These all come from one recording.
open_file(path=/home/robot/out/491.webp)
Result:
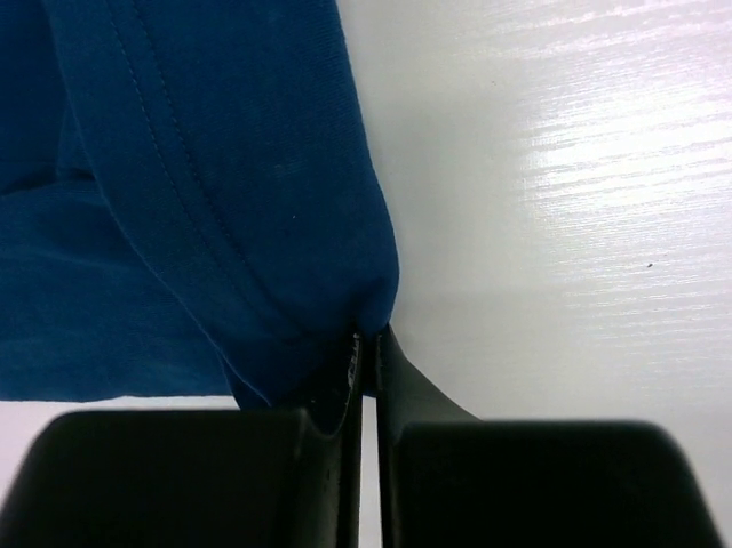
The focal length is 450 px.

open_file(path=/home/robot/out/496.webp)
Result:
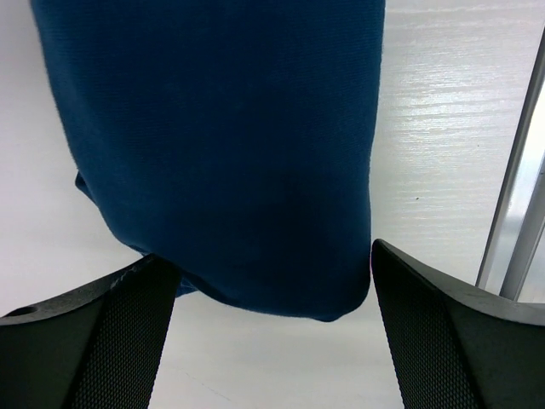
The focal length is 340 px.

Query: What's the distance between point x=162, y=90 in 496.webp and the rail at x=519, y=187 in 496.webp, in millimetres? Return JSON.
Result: {"result_mm": 151}
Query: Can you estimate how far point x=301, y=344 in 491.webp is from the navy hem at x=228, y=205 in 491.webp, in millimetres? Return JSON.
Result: {"result_mm": 49}
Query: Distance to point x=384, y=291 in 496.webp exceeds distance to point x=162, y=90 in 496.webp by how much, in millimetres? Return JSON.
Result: {"result_mm": 44}
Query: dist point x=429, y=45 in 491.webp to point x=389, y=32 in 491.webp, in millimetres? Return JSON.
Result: {"result_mm": 11}
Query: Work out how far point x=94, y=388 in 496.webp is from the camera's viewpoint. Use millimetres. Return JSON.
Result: {"result_mm": 79}
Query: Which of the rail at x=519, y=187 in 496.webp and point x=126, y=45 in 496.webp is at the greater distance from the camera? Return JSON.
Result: {"result": "rail at x=519, y=187 in 496.webp"}
